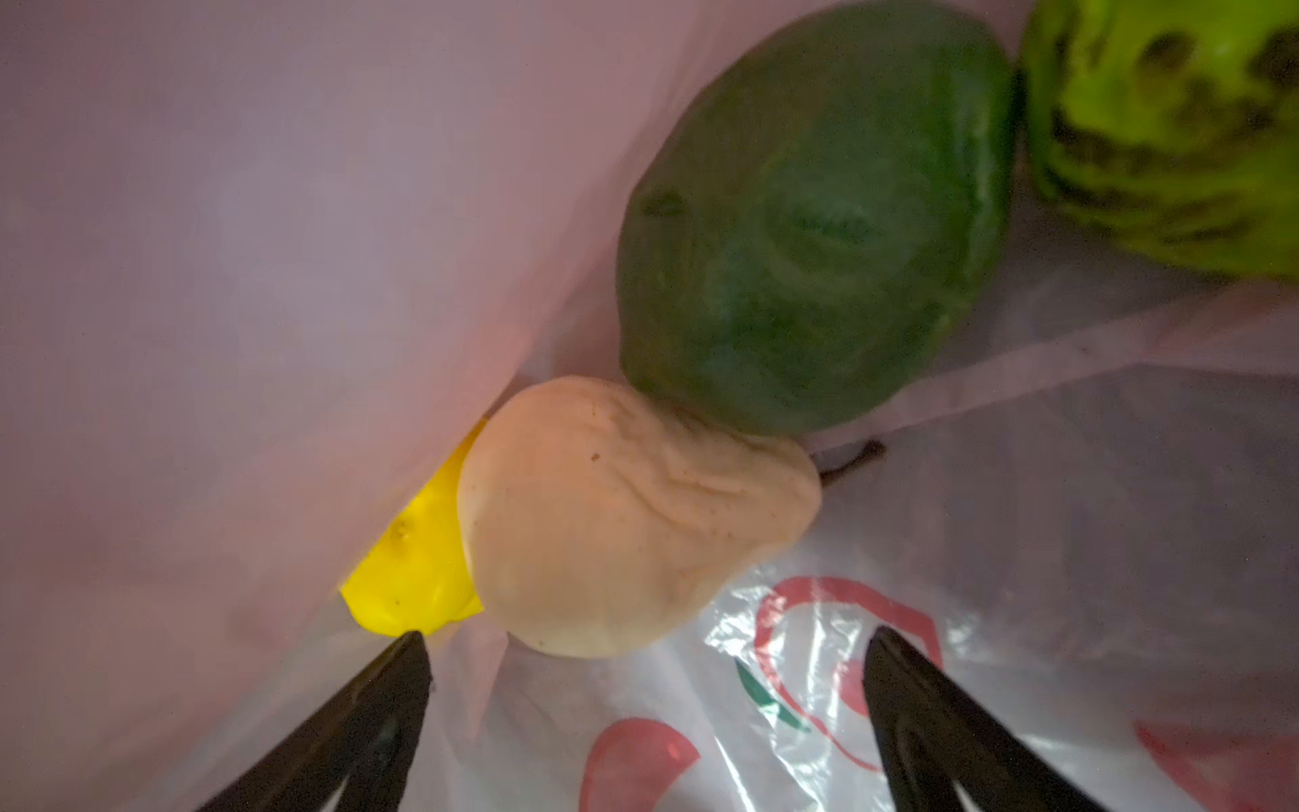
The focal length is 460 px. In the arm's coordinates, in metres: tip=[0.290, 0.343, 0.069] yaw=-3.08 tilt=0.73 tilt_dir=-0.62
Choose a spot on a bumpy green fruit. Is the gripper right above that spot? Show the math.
Bumpy green fruit: pixel (1143, 88)
Spot straight below the gripper: (650, 643)
Gap right in the image: about 0.072 m
Gap up in the image: about 0.086 m
Image right, in the arm's axes = (cos(yaw), sin(yaw)) = (cos(-3.08), sin(-3.08)) = (-0.998, -0.062)
Image up, in the arm's axes = (-sin(yaw), cos(yaw)) = (0.062, -0.998)
Move = gap right * image right + gap up * image up = 0.072 * (-0.998, -0.062) + 0.086 * (0.062, -0.998) = (-0.067, -0.090) m
Goal = tip + move = (0.290, 0.343) + (-0.067, -0.090) = (0.223, 0.253) m
Distance to move = sqrt((-0.067)^2 + (-0.090)^2) = 0.112 m
Lined up (within 0.02 m)? 0.112 >= 0.02, so no
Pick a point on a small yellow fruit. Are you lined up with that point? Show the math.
Small yellow fruit: pixel (408, 590)
Spot straight below the gripper: (650, 643)
Gap right in the image: about -0.076 m
Gap up in the image: about -0.004 m
Image right, in the arm's axes = (cos(yaw), sin(yaw)) = (cos(-3.08), sin(-3.08)) = (-0.998, -0.062)
Image up, in the arm's axes = (-sin(yaw), cos(yaw)) = (0.062, -0.998)
Move = gap right * image right + gap up * image up = -0.076 * (-0.998, -0.062) + (-0.004) * (0.062, -0.998) = (0.076, 0.009) m
Goal = tip + move = (0.290, 0.343) + (0.076, 0.009) = (0.366, 0.352) m
Distance to move = sqrt(0.076^2 + 0.009^2) = 0.077 m
Lined up (within 0.02 m)? 0.077 >= 0.02, so no
